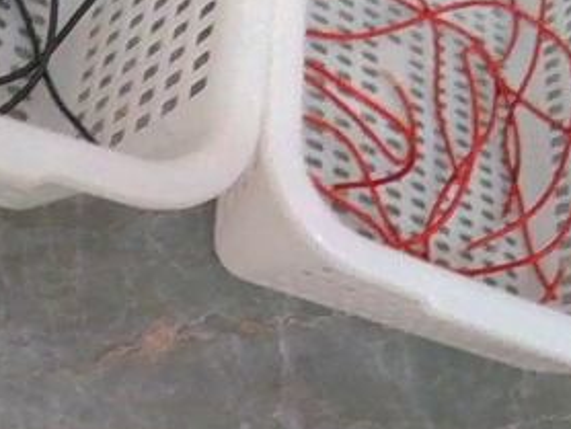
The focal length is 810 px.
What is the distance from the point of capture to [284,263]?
0.303m

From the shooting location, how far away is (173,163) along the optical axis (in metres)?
0.224

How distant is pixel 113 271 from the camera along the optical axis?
31.8cm

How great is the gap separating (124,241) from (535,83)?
28.6 centimetres

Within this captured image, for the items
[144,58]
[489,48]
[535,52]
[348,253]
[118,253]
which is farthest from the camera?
[489,48]

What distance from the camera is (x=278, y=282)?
33.6 centimetres

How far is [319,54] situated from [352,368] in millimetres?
159

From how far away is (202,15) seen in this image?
10.84 inches

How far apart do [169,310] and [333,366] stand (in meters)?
0.083

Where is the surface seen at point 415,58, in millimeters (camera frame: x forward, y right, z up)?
(467, 67, 82)

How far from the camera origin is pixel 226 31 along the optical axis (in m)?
0.261

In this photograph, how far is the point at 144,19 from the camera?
0.998 feet

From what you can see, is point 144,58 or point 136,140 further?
point 144,58

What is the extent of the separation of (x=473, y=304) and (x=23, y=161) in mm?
150

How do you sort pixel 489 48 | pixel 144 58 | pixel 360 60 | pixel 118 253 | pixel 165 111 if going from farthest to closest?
1. pixel 489 48
2. pixel 360 60
3. pixel 118 253
4. pixel 144 58
5. pixel 165 111

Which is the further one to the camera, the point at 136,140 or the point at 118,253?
the point at 118,253

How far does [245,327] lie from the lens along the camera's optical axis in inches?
13.58

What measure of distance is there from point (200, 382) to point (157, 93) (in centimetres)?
11.8

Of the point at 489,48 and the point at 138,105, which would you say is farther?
the point at 489,48

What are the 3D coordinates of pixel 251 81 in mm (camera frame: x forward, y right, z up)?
(251, -11, 40)

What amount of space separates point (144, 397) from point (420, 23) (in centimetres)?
27.7

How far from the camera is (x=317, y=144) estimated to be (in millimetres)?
401

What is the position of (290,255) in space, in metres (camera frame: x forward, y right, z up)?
(0.290, 0.001, -0.015)
